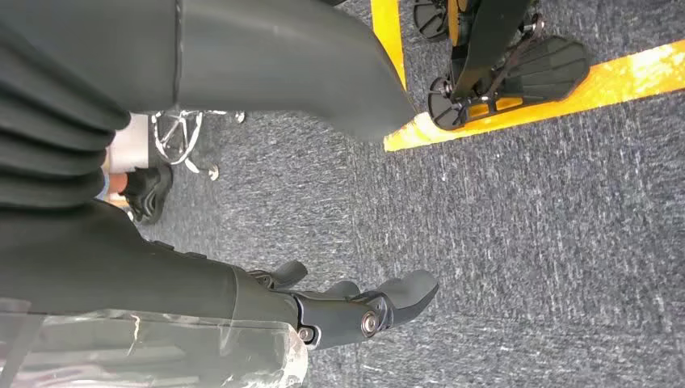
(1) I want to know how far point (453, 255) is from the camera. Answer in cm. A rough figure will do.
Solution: Roughly 68 centimeters.
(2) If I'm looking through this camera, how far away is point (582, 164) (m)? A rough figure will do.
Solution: It's about 0.57 meters away.
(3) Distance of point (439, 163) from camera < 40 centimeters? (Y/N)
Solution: N.
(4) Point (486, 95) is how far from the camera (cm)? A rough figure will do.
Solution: Maybe 59 centimeters.
